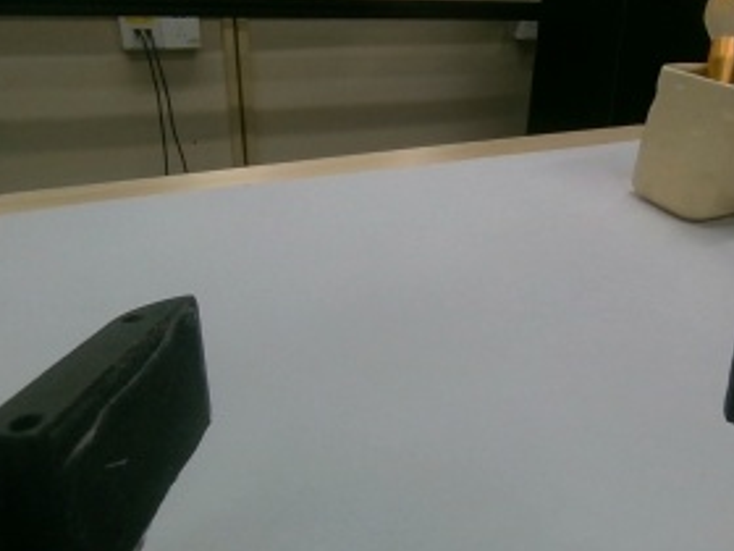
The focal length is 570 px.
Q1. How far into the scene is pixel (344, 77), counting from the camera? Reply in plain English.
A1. 1.64 m, roughly.

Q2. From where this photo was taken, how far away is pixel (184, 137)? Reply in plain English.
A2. I'd say 1.52 m.

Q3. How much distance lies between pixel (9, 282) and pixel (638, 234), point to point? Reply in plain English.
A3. About 0.42 m apart.

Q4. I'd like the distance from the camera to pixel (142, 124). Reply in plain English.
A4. I'd say 1.45 m.

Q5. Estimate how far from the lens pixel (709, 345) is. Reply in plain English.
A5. Approximately 0.30 m.

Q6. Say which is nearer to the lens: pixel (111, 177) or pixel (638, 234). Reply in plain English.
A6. Pixel (638, 234), it seems.

